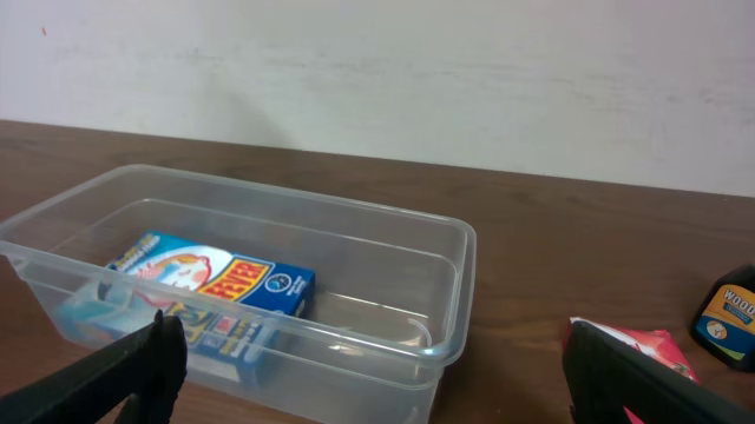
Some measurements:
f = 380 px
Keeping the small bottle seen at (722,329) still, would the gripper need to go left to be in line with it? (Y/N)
N
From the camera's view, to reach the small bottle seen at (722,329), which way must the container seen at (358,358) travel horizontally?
right
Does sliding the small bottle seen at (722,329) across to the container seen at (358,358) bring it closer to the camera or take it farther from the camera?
closer
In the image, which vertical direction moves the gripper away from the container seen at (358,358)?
up
